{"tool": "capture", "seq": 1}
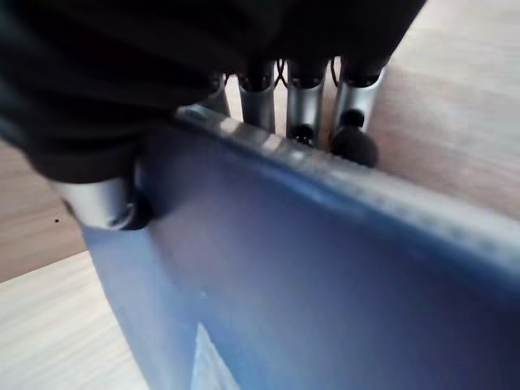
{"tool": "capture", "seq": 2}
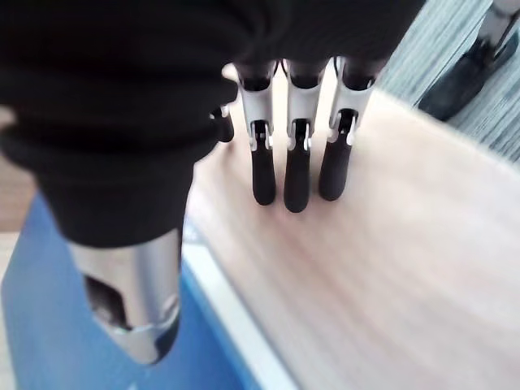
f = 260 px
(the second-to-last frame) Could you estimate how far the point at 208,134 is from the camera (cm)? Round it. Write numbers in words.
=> seven centimetres
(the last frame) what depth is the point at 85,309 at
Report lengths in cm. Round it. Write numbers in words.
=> fifteen centimetres
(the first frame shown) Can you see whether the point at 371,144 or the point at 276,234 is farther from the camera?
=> the point at 371,144
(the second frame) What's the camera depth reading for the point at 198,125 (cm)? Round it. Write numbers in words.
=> six centimetres
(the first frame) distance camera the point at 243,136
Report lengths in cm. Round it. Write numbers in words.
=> seven centimetres
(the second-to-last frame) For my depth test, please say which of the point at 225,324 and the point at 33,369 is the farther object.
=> the point at 33,369
